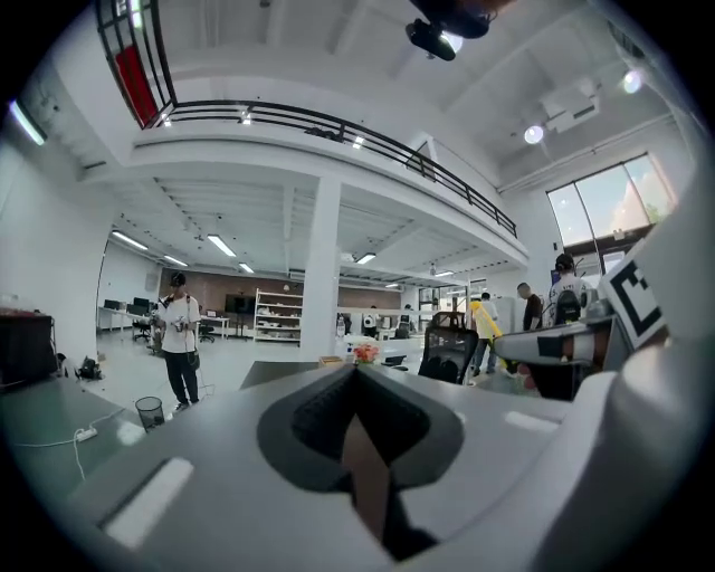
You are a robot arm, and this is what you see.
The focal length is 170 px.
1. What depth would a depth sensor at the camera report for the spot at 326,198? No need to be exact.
around 4 ft
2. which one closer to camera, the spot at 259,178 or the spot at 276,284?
the spot at 259,178
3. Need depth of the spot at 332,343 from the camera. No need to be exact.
around 4 ft
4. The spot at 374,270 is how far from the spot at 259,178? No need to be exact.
around 5 ft
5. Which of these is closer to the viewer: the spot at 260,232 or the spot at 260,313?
the spot at 260,232
